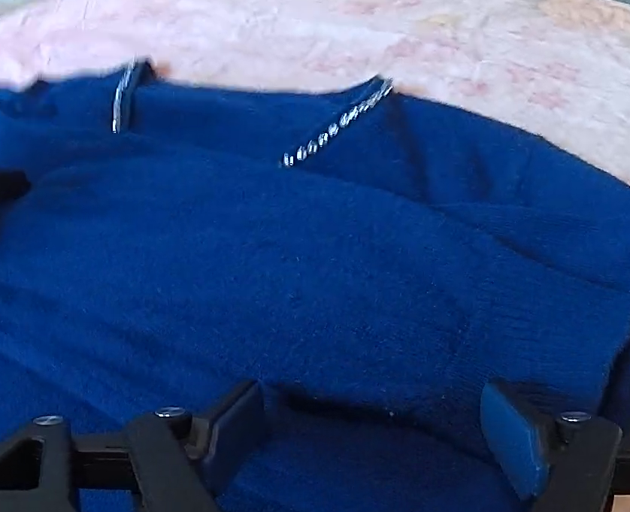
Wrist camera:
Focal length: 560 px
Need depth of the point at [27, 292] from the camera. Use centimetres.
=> 21.7 centimeters
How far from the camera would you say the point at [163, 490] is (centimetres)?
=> 7.1 centimeters
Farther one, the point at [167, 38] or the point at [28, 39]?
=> the point at [28, 39]
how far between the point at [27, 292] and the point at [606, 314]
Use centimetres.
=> 22.5 centimeters
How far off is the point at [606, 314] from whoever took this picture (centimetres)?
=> 16.7 centimeters
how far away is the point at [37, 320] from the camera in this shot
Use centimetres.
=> 20.9 centimeters
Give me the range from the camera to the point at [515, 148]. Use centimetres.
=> 24.9 centimeters
